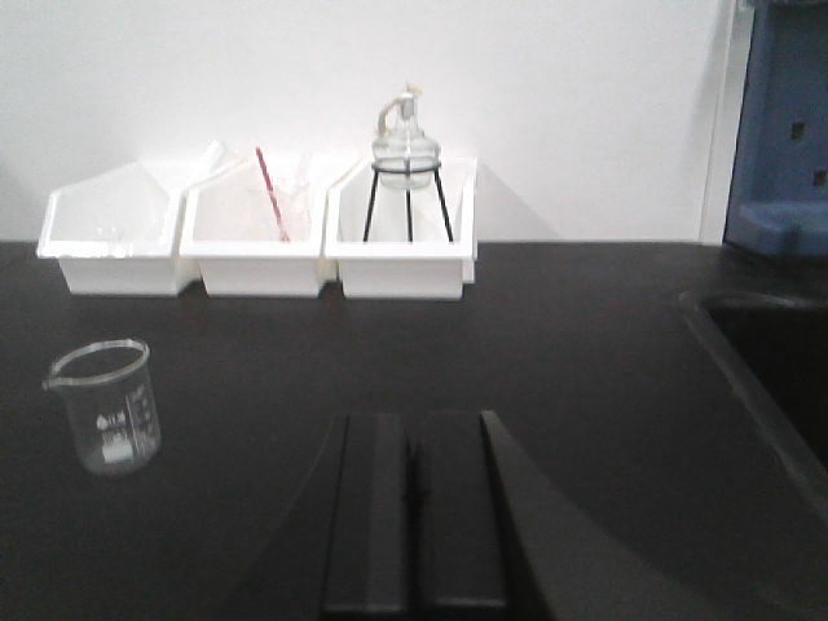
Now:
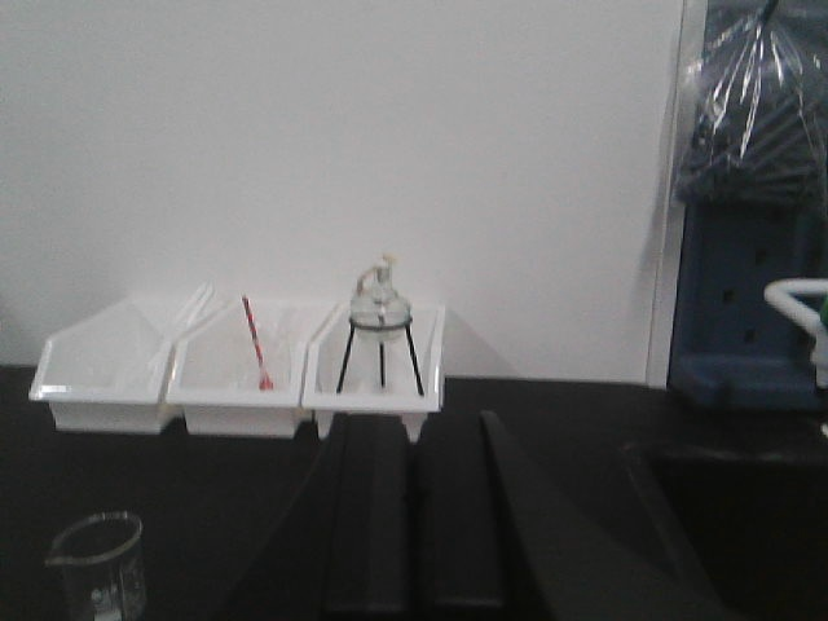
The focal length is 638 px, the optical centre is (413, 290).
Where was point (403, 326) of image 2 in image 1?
[431, 170]
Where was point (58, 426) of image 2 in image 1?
[72, 289]
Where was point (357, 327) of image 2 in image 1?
[381, 173]
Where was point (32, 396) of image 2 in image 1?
[41, 253]
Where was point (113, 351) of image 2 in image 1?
[123, 213]
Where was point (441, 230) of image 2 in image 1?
[472, 70]
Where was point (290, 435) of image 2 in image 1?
[313, 294]
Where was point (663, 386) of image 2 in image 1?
[718, 242]
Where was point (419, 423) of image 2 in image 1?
[454, 276]
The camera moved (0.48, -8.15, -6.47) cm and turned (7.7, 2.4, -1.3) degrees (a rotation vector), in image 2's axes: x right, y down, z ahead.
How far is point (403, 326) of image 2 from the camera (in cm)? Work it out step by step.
In image 1: (431, 170)
Lens distortion: small
Corrected for the turn = (431, 170) rotated by (-7.7, -2.4, 1.3) degrees = (406, 257)
Disparity in y = 257 - 326 = -69 px
Pixels from centre = 257 - 290 = -33 px
Depth = (focal length · move down - pixels from centre · move ahead) / disparity = (638 · (-8.15) - (-33) · (-6.47)) / (-69) = (-5199.7 - 213.51) / (-69) = -5413.21 / (-69) = 78.5 cm
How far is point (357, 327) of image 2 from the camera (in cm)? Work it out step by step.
In image 1: (381, 173)
Lens distortion: small
Corrected for the turn = (381, 173) rotated by (-7.7, -2.4, 1.3) degrees = (356, 259)
Disparity in y = 259 - 327 = -68 px
Pixels from centre = 259 - 290 = -31 px
Depth = (focal length · move down - pixels from centre · move ahead) / disparity = (638 · (-8.15) - (-31) · (-6.47)) / (-68) = (-5199.7 - 200.57) / (-68) = -5400.27 / (-68) = 79.4 cm
